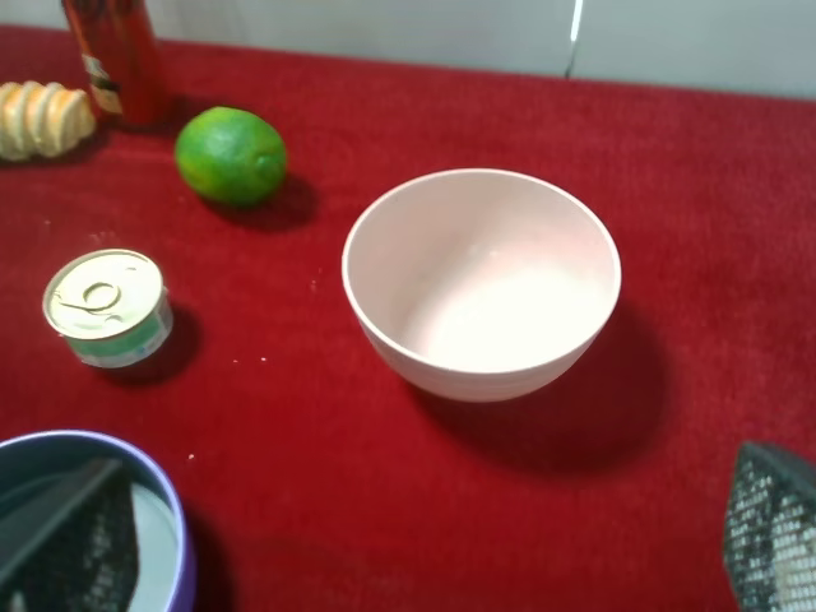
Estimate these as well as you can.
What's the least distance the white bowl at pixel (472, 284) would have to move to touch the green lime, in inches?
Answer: 4.0 in
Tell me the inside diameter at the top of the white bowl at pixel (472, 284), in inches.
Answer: 5.6 in
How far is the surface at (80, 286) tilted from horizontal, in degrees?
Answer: 3 degrees
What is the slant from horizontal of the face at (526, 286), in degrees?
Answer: 30 degrees
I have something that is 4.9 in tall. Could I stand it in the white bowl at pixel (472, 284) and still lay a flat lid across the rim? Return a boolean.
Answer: false
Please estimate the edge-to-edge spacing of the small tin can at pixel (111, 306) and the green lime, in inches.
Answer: 2.8 in
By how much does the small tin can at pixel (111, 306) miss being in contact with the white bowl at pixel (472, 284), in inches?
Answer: 4.3 in
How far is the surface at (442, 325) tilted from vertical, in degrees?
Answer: 87 degrees
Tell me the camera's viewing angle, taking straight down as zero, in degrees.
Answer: 40 degrees
